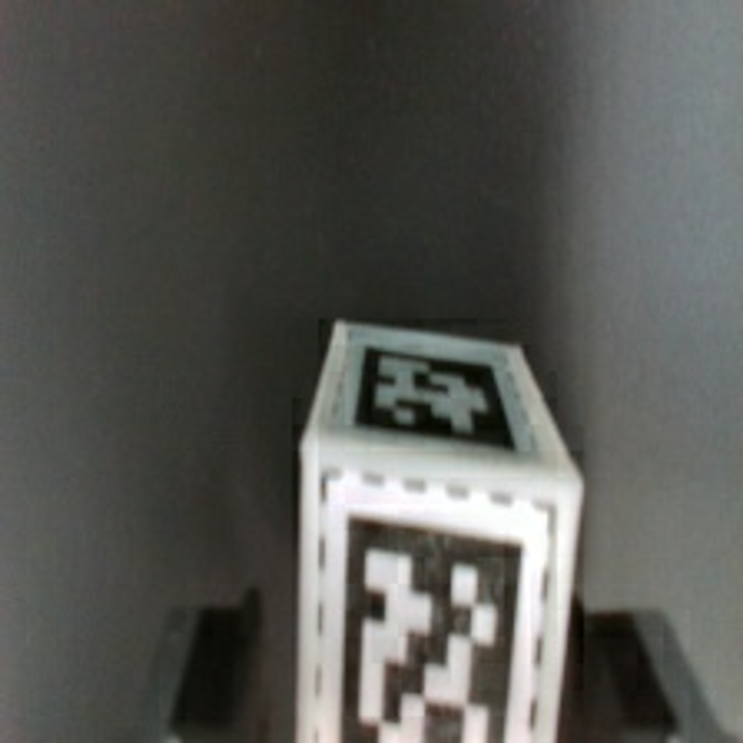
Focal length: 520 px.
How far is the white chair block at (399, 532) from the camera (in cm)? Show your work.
Physical span ≈ 3.1 cm
Endpoints: (299, 531), (574, 535)
Apparent span = √((574 − 299)² + (535 − 531)²) = 275 px
Depth = focal length × physical span / apparent span = 520 × 3.1 / 275 = 5.9 cm
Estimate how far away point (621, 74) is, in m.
0.080
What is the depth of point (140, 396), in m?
0.090
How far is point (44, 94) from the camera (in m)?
0.083
